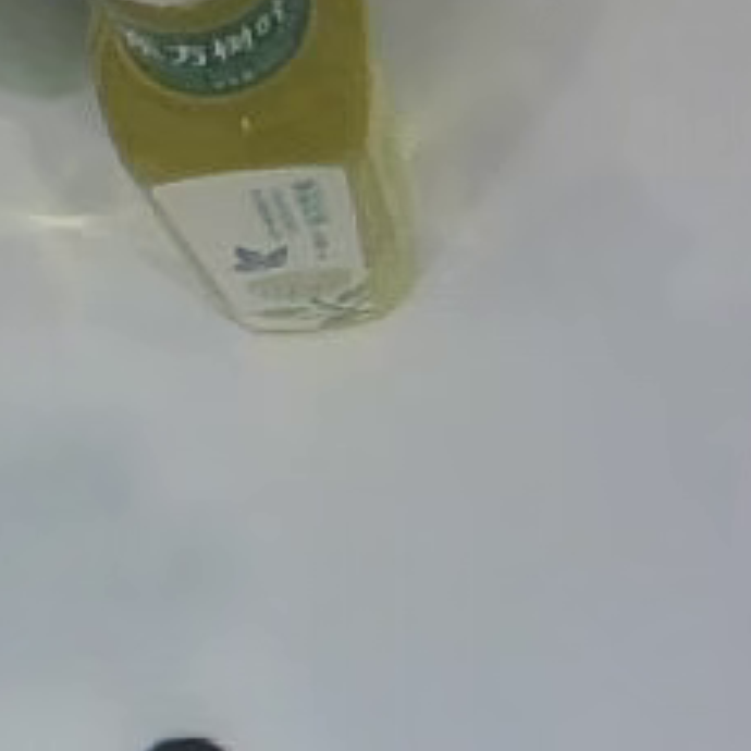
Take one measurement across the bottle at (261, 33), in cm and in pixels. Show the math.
Real size ≈ 5.9 cm
Endpoints: (97, 77), (365, 6)
Size in pixels = sqrt((365 - 97)^2 + (77 - 6)^2) = 277 px
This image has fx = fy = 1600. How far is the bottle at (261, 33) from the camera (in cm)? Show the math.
Depth = focal length * real size / size in pixels = 1600 * 5.9 / 277 = 34.1 cm
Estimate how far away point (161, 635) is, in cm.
45.5
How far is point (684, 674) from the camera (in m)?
0.448
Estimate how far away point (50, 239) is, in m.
0.482
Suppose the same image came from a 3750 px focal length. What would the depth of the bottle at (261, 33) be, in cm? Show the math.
Depth = focal length * real size / size in pixels = 3750 * 5.9 / 277 = 79.9 cm
